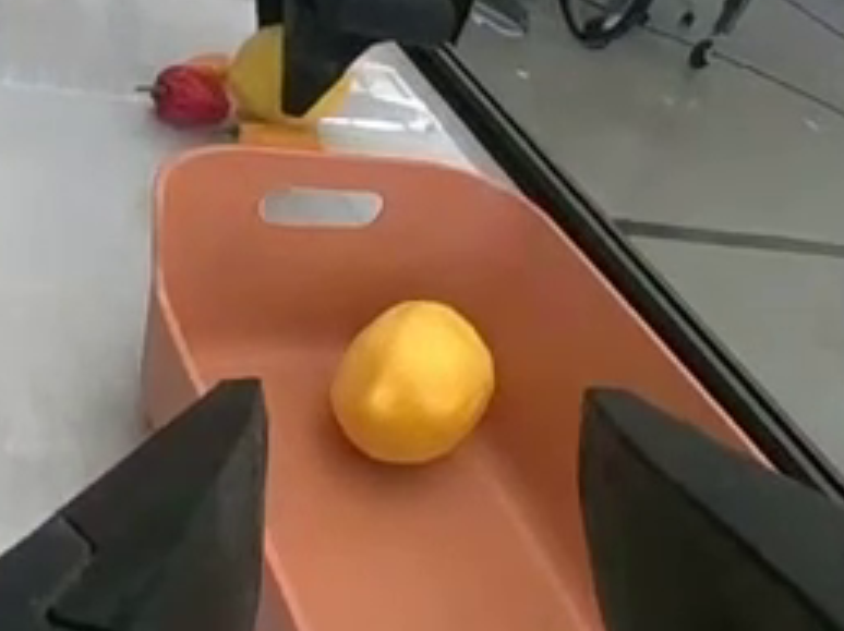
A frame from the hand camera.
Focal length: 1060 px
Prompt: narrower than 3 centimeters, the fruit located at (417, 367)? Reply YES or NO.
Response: NO

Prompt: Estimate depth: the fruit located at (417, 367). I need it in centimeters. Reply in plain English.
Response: It's about 33 centimeters away.

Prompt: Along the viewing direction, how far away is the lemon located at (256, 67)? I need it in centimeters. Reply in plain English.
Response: It's roughly 51 centimeters from the lens.

